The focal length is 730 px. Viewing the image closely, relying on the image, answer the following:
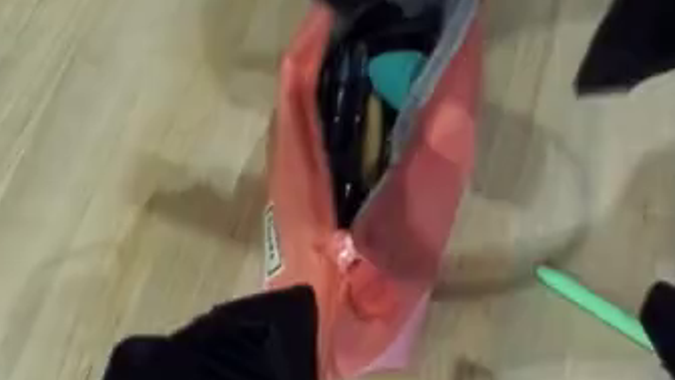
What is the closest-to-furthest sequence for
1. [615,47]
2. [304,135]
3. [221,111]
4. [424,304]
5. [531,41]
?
1. [615,47]
2. [304,135]
3. [424,304]
4. [221,111]
5. [531,41]

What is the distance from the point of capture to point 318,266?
12.09 inches

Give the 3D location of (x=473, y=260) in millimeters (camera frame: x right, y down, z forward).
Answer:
(76, 40, 411)

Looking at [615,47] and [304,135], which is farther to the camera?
[304,135]

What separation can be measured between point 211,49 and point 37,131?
11.3cm

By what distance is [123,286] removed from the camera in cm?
38.4

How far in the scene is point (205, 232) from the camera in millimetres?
401

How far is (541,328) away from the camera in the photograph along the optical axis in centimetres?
39.9

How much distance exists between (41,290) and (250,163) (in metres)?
0.13

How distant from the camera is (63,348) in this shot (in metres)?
0.37

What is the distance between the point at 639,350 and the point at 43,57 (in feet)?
1.24

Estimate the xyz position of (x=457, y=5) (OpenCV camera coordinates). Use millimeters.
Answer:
(59, -91, 375)

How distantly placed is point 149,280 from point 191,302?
0.085 feet

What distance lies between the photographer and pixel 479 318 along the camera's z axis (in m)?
0.40

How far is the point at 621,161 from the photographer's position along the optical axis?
44.7cm

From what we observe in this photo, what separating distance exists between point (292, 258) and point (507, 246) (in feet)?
0.48

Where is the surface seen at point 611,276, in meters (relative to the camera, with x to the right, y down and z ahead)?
(0.155, 0.049, 0.416)

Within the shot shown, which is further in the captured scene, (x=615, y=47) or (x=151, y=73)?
(x=151, y=73)

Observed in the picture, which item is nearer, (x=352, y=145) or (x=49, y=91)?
(x=352, y=145)

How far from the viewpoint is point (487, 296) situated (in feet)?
1.32

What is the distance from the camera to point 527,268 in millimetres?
413

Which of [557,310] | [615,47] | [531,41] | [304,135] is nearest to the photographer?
[615,47]

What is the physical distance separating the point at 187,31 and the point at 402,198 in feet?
0.67
